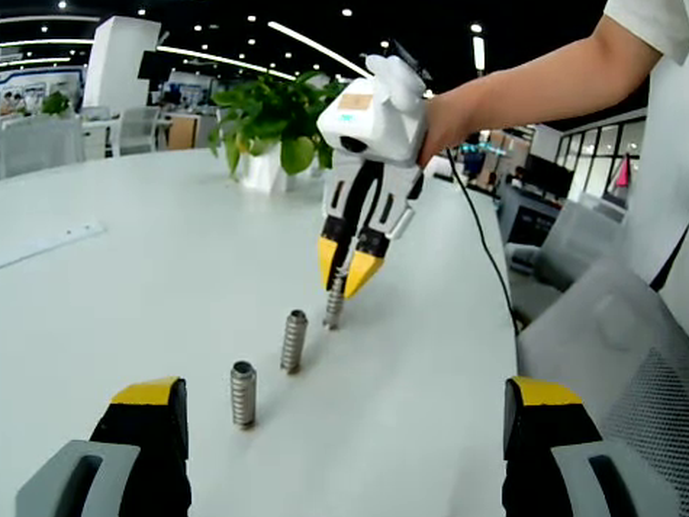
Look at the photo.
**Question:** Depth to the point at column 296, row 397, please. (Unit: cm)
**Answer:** 21.4 centimetres

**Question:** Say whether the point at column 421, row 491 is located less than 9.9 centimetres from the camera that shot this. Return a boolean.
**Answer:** false

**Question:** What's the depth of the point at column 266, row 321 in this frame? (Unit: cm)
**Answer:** 28.7 centimetres

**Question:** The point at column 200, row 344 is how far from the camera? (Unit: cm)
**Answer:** 23.6 centimetres

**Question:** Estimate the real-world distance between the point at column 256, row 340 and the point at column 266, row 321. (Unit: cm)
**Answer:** 2.9 centimetres

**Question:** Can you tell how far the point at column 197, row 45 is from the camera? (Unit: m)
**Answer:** 4.782 metres

